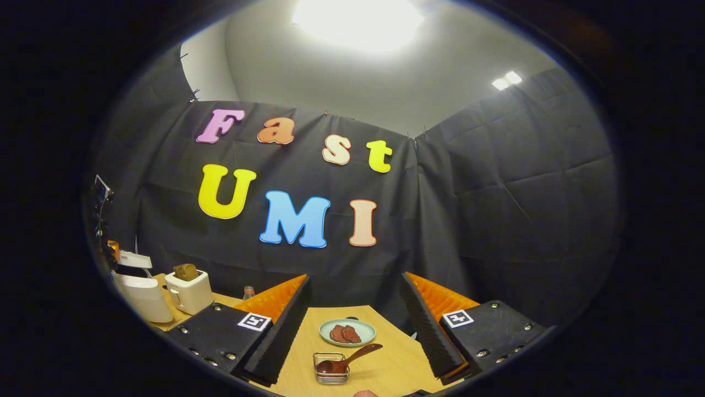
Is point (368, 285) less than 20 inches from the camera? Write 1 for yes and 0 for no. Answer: 0
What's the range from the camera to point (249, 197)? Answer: I'd say 31.2 inches.
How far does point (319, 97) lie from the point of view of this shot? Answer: Its depth is about 77.1 inches.
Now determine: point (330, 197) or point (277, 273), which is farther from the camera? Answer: Farther: point (330, 197)
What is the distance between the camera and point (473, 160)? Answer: Around 30.4 inches.
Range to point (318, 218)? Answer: 35.3 inches or so.
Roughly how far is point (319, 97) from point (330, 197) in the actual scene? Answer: Close to 74.2 inches.
